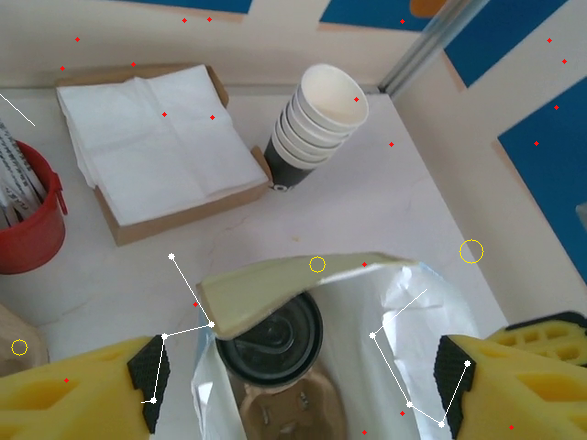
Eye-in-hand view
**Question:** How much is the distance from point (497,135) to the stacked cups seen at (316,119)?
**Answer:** about 43.1 centimeters

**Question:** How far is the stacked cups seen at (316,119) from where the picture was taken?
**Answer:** about 40.1 centimeters

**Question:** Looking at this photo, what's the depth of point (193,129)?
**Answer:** about 49.1 centimeters

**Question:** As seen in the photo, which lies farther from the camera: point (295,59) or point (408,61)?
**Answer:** point (408,61)

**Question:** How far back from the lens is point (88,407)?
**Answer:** about 6.1 centimeters

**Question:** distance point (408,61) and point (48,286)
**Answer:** about 74.3 centimeters

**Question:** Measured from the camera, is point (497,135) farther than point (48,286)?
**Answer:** yes

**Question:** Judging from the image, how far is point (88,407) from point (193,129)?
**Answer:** about 46.8 centimeters

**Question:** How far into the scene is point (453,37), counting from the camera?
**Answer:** about 68.6 centimeters

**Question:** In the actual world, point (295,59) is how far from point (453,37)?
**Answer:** about 31.6 centimeters

